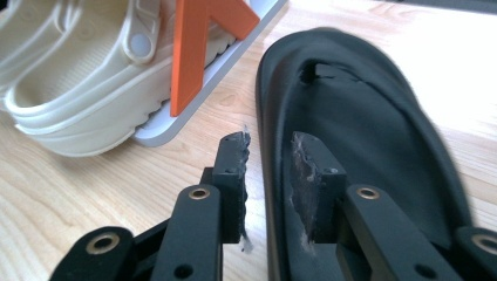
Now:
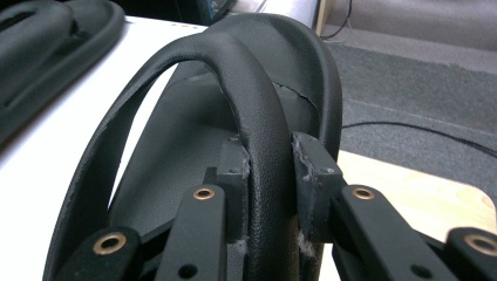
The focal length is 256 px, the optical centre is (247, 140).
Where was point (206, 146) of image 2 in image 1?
out of view
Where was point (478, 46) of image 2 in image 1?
out of view
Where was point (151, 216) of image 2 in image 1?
out of view
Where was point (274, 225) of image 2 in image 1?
moved
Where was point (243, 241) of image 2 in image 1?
moved
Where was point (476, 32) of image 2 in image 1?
out of view
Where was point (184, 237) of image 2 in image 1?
on the gripper
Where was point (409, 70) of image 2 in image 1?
out of view
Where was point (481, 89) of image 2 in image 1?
out of view
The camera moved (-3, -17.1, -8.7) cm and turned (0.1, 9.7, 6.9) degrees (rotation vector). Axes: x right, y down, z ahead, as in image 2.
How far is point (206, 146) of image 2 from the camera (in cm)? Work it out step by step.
Match in image 1: out of view, so can't triangulate
Estimated depth: about 17.3 cm
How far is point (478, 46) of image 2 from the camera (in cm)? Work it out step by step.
Match in image 1: out of view, so can't triangulate
Estimated depth: about 131.5 cm
